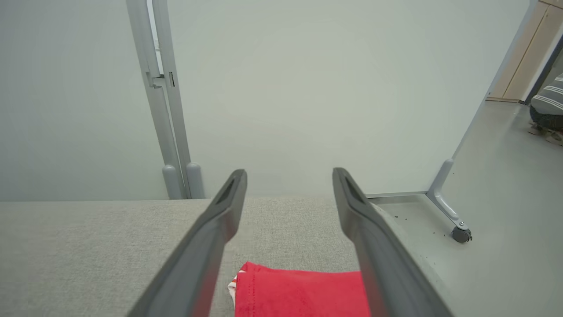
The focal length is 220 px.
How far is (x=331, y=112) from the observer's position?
1.998 ft

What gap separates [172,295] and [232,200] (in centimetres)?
3.9

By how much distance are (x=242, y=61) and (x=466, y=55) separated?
63.1cm

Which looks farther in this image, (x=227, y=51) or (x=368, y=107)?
(x=368, y=107)

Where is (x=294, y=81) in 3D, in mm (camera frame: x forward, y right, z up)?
(553, 34, 197)

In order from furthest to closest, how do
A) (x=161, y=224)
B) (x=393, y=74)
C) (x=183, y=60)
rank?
(x=393, y=74), (x=183, y=60), (x=161, y=224)

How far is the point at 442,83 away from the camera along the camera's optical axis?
0.62m

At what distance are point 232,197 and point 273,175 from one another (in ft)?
1.93

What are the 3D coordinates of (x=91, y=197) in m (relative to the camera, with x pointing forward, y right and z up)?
(0.603, -0.544, -0.112)

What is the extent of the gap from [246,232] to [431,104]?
0.67 meters

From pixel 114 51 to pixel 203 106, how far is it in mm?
212

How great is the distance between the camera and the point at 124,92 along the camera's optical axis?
0.49m

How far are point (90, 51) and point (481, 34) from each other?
0.98 metres

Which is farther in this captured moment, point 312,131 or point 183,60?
point 312,131

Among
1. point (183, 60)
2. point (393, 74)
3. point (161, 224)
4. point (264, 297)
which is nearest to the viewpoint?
point (264, 297)

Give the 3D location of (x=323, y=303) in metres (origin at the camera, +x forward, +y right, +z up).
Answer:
(0.207, 0.042, -0.141)

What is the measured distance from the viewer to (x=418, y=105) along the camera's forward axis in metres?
0.64

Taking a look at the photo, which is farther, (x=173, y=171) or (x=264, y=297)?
(x=173, y=171)

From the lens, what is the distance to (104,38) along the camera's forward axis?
43.6 centimetres

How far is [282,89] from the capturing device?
0.56 m

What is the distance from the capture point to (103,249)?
0.771 feet

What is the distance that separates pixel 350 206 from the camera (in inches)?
3.33

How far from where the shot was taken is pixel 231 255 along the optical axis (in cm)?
25.8
